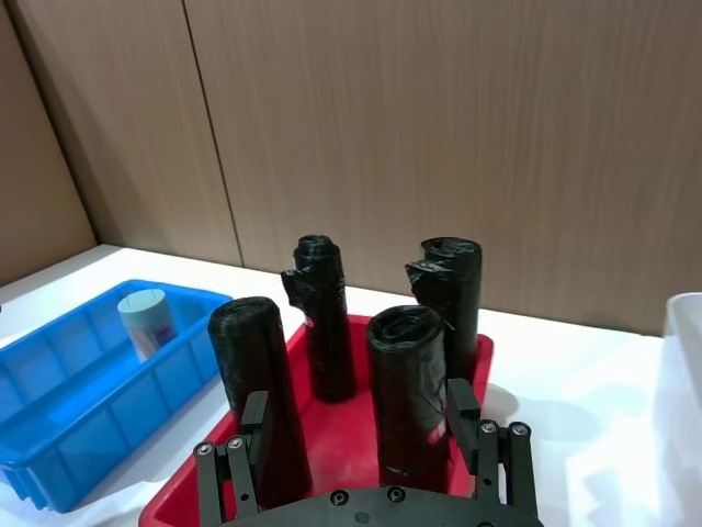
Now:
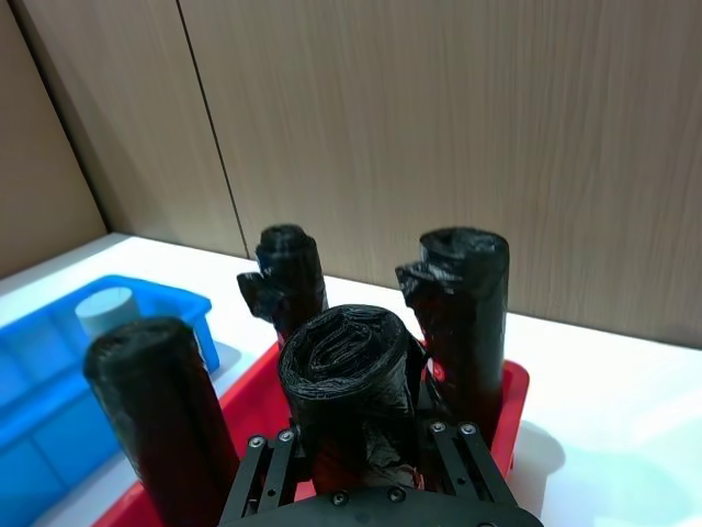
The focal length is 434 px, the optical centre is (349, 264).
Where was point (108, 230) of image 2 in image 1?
[97, 241]
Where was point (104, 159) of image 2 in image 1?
[101, 175]
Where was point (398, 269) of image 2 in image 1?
[406, 266]
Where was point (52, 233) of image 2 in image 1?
[46, 243]
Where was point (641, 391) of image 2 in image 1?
[570, 359]
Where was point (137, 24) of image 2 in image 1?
[151, 59]
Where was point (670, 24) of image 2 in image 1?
[582, 99]
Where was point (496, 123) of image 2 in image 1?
[463, 159]
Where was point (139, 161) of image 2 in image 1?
[139, 178]
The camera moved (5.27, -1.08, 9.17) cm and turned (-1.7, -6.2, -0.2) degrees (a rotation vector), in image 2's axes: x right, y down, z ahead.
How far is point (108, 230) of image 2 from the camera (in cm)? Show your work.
Match in image 1: (97, 241)
Lens distortion: small
Without the rotation = (97, 241) rotated by (1.7, 6.2, 0.2) degrees = (156, 229)
Disparity in x = 156 - 108 = 48 px
Pixels from centre = 156 - 349 = -193 px
Depth = (focal length * move right - pixels from centre * move ahead) / disparity = (434 * 5.27 - (-193) * 9.17) / 48 = (2287.18 - (-1769.81)) / 48 = 4056.99 / 48 = 84.5 cm
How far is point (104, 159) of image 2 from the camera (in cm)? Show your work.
Match in image 1: (101, 175)
Lens distortion: small
Without the rotation = (101, 175) rotated by (1.7, 6.2, 0.2) degrees = (159, 166)
Disparity in x = 159 - 104 = 55 px
Pixels from centre = 159 - 349 = -190 px
Depth = (focal length * move right - pixels from centre * move ahead) / disparity = (434 * 5.27 - (-190) * 9.17) / 55 = (2287.18 - (-1742.3)) / 55 = 4029.48 / 55 = 73.3 cm
